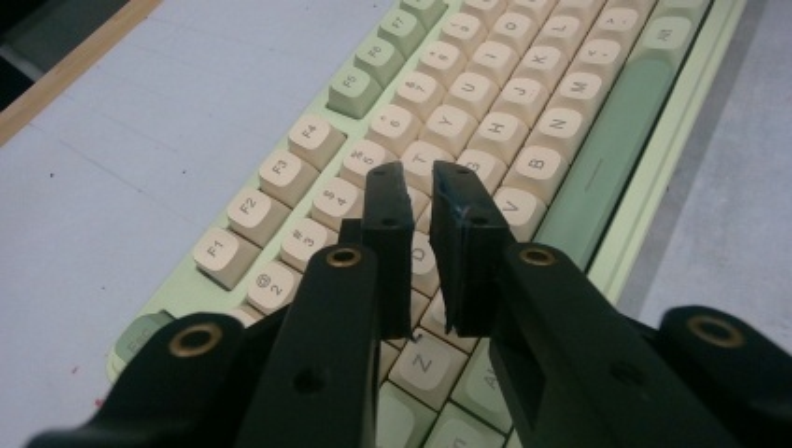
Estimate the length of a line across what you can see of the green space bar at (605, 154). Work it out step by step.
True size ≈ 1.7 cm
Edges: (584, 144), (632, 168)
Size in the image = √((632 - 584)² + (168 - 144)²) = 54 px
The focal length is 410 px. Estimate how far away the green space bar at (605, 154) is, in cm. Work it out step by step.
Distance = focal length × true size / size in the image = 410 × 1.7 / 54 = 12.9 cm
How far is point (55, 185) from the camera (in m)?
0.25
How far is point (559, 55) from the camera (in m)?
0.16
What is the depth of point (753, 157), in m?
0.15
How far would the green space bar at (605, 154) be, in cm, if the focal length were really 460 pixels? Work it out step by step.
Distance = focal length × true size / size in the image = 460 × 1.7 / 54 = 14.5 cm
